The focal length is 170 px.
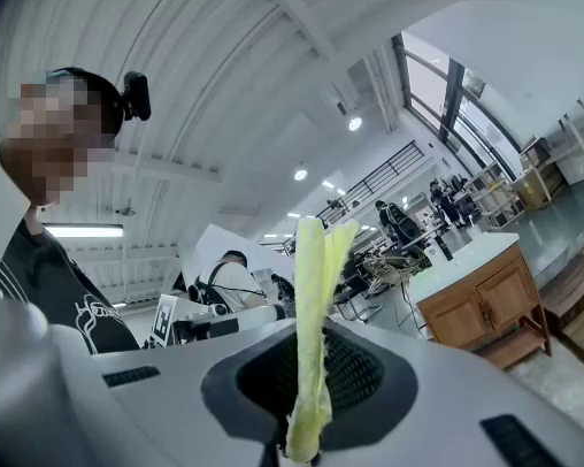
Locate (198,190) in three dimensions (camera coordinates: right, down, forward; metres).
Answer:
(-1.307, -0.587, 2.269)

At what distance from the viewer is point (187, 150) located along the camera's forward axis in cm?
173.7

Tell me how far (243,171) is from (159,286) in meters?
4.02

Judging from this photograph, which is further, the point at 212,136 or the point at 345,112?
the point at 345,112

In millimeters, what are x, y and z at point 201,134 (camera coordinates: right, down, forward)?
(-996, -1055, 1647)

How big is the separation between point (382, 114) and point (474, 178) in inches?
178.20

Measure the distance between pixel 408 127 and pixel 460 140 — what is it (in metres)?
2.45

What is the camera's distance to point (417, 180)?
5205 millimetres

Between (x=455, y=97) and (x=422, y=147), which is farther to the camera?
(x=422, y=147)

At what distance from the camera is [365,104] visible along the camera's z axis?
14.013ft

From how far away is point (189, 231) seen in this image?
9.342 feet

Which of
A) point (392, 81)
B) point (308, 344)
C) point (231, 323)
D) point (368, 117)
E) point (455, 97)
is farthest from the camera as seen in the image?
point (368, 117)

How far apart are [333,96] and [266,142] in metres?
3.43

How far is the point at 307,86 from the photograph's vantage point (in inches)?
58.88

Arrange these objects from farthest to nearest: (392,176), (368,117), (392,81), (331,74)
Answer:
(392,176), (368,117), (392,81), (331,74)

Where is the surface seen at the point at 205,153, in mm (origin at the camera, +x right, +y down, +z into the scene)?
(-1046, -933, 1880)

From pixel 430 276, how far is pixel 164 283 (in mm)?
5188

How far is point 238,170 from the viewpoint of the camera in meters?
2.17

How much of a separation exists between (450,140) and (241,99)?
566.3 centimetres

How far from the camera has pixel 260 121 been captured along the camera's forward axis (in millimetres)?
1733

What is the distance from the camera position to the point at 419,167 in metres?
5.08

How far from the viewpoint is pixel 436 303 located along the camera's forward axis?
62.4 centimetres
